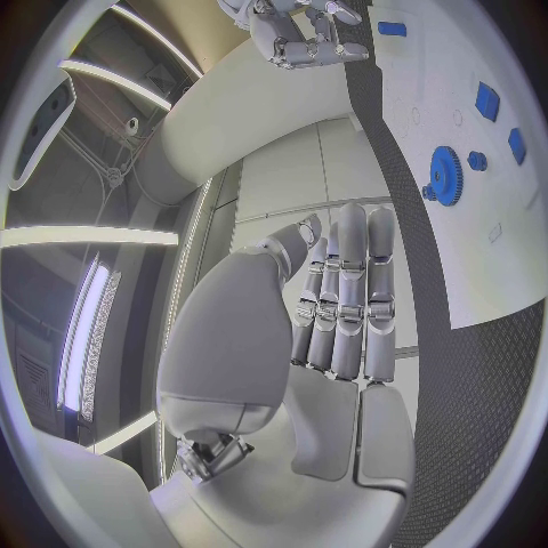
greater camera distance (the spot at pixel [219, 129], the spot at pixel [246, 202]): spot at pixel [246, 202]
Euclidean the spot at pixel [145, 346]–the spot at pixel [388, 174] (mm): 1875
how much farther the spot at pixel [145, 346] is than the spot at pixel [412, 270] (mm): 843
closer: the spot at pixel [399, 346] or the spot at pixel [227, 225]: spot at pixel [399, 346]
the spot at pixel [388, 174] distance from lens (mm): 299
